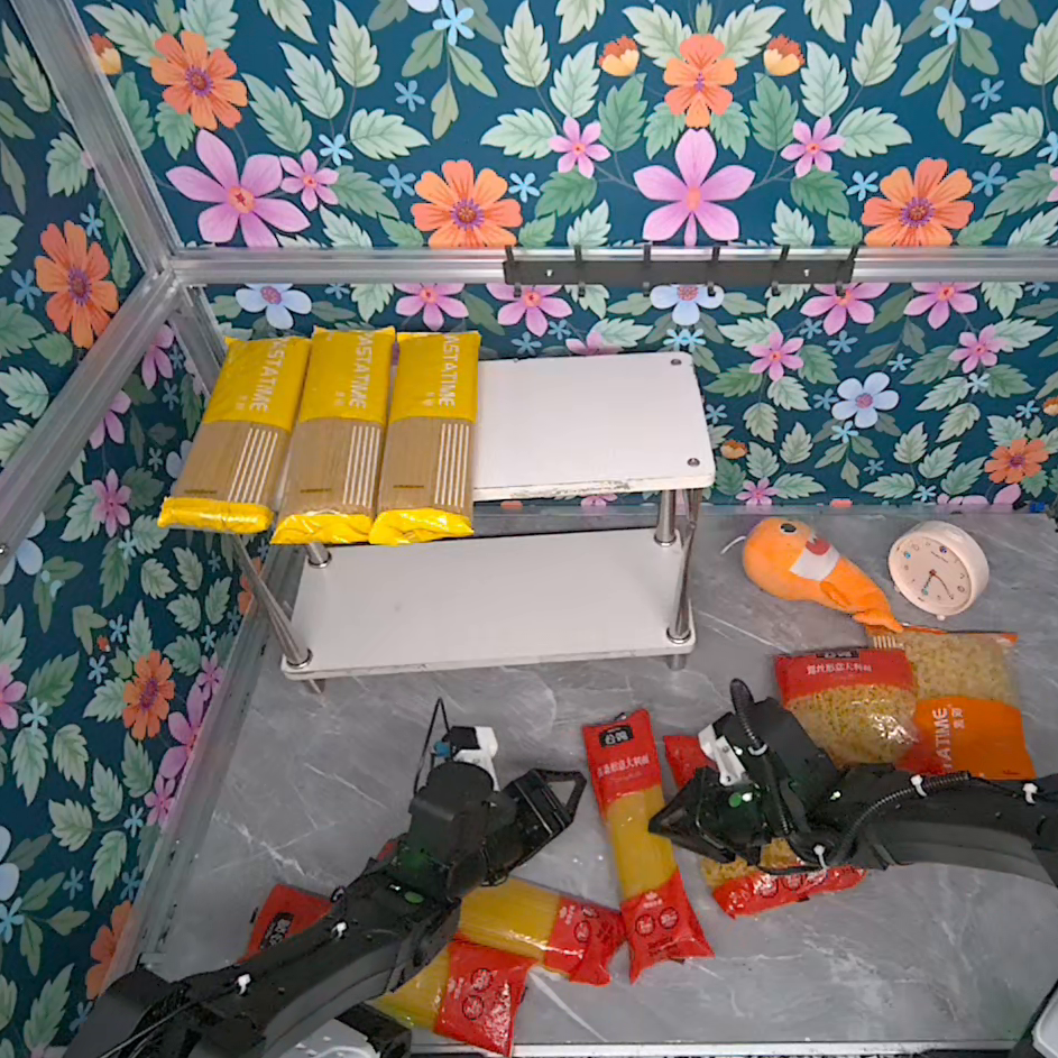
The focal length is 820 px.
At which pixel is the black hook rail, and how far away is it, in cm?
(833, 273), 93.6 cm
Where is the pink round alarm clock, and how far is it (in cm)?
(938, 569), 106.4 cm
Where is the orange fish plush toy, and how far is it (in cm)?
(781, 557), 106.4 cm
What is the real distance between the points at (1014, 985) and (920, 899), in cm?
11.5
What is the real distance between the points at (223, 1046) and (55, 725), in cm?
52.9
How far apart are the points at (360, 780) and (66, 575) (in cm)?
37.3
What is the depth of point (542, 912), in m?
0.84
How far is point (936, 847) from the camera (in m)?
0.61
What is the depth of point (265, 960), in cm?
51.9
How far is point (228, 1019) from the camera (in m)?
0.46
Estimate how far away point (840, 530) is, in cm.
121.6
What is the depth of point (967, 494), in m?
1.24
